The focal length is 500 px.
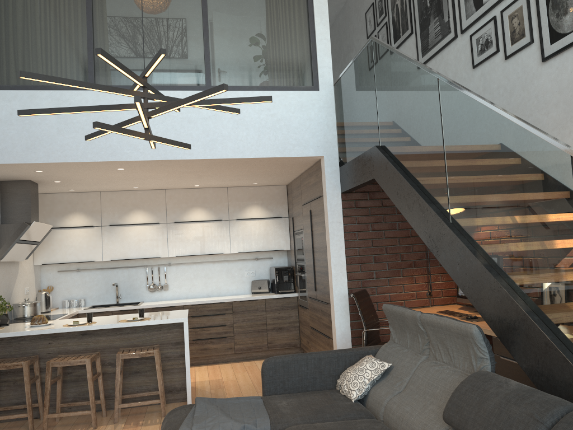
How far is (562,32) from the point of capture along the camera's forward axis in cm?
365

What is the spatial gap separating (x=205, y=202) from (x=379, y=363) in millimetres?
4165

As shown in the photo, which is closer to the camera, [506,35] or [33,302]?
[506,35]

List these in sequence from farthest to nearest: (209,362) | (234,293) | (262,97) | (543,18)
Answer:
(234,293) → (209,362) → (543,18) → (262,97)

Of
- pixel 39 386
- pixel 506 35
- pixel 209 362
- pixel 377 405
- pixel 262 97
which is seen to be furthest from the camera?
pixel 209 362

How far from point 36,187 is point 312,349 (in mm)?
3798

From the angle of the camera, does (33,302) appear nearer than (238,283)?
Yes

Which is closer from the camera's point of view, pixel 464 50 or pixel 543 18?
pixel 543 18

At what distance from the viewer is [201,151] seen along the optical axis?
16.3 feet

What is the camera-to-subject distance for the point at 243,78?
5160 millimetres

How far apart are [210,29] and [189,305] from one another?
3477 mm

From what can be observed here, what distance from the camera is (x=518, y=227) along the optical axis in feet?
8.12

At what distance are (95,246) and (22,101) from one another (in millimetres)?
2488

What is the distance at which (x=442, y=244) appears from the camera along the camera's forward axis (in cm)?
314

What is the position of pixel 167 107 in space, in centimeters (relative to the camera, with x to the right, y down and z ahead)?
(-53, -48, 223)

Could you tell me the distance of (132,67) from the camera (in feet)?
16.3

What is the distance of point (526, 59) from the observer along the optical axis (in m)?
4.07

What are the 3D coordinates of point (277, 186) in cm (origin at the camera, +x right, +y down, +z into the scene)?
(-13, -41, 721)

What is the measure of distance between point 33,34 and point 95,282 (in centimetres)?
344

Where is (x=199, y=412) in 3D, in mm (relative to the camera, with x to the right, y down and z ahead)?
(-548, 1242, 3124)

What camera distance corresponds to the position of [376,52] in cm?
419

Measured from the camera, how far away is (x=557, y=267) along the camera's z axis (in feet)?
7.30

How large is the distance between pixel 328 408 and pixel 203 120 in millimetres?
3057
